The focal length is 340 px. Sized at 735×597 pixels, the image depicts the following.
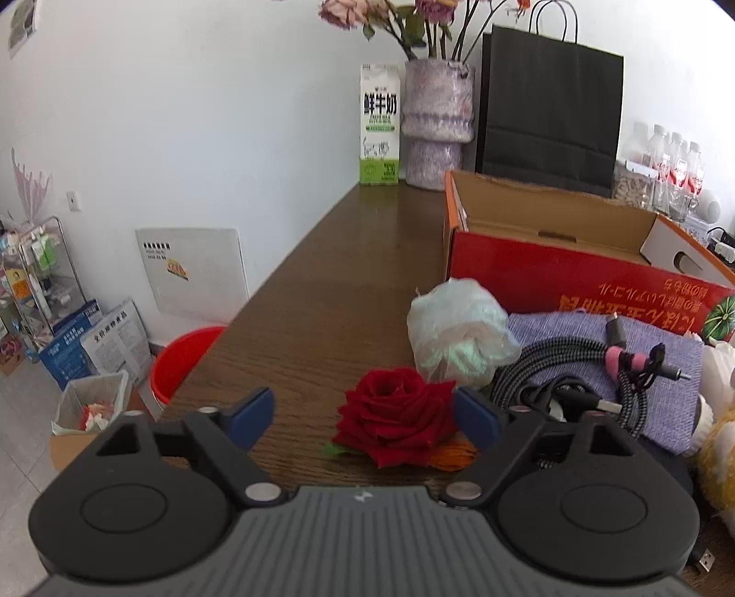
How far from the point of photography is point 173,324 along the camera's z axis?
1.122m

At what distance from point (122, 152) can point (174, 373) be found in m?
0.705

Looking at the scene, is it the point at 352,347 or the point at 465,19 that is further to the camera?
the point at 465,19

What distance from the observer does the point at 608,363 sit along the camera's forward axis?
14.8 cm

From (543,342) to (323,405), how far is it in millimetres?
134

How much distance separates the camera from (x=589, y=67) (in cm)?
38.5

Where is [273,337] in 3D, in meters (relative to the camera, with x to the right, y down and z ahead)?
(-0.065, 0.022, 0.241)

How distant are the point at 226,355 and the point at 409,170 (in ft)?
1.655

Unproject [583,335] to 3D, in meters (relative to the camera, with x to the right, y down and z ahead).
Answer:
(0.132, 0.017, 0.177)

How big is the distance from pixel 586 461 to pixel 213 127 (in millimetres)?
907

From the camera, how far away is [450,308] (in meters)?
0.171

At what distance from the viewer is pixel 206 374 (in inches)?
8.16

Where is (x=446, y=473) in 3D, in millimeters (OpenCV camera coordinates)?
(40, 82, 151)

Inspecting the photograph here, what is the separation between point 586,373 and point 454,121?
0.493 meters

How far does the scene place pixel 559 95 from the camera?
436 mm

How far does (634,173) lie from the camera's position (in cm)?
45.6

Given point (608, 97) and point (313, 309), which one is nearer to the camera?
point (313, 309)

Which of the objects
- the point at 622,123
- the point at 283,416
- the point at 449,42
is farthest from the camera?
the point at 622,123

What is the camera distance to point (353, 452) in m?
0.161

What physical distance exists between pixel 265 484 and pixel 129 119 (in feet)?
3.628

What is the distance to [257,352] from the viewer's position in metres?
0.227

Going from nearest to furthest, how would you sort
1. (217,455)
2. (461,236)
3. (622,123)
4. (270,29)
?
(217,455) < (461,236) < (622,123) < (270,29)

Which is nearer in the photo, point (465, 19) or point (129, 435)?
point (129, 435)
